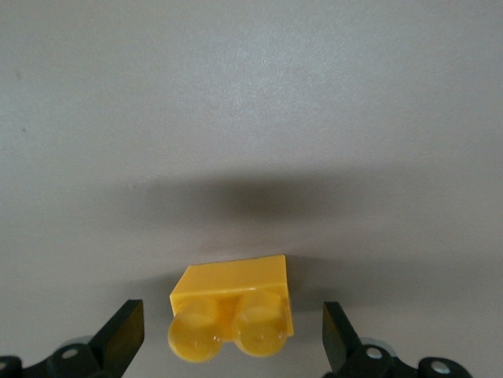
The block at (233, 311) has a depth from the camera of 16 centimeters.
